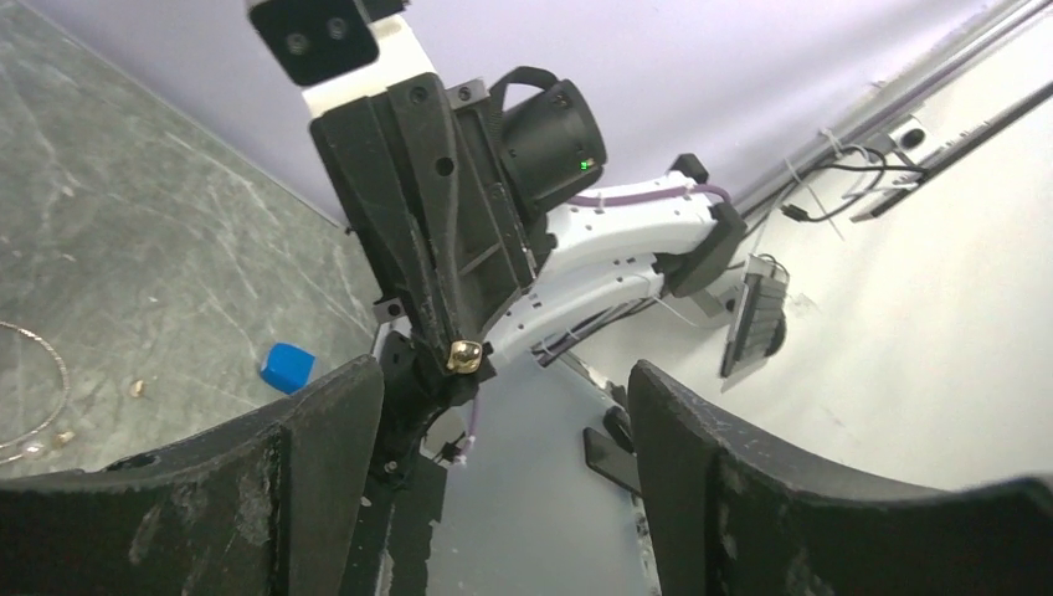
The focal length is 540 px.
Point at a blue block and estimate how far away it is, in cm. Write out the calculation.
Location: (291, 363)
Edges: (277, 389), (298, 348)
Apparent span = √((298 − 277)² + (389 − 348)²) = 46 px
Physical span ≈ 4.3 cm
Depth = focal length × physical span ÷ apparent span = 540 × 4.3 ÷ 46 = 50.5 cm
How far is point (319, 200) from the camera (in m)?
0.760
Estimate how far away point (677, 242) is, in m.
0.474
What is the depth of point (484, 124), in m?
0.239
